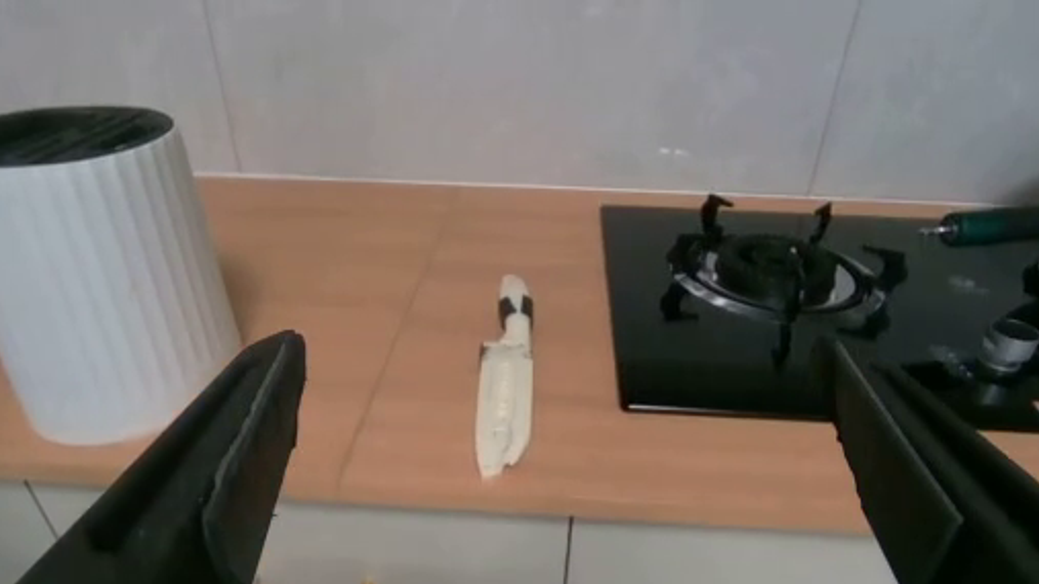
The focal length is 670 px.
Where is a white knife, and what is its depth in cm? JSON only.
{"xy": [505, 402], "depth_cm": 49.4}
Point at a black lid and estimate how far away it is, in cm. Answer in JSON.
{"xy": [50, 134], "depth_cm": 42.5}
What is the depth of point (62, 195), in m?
0.37
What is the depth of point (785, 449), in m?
0.47
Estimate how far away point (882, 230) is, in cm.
76.5
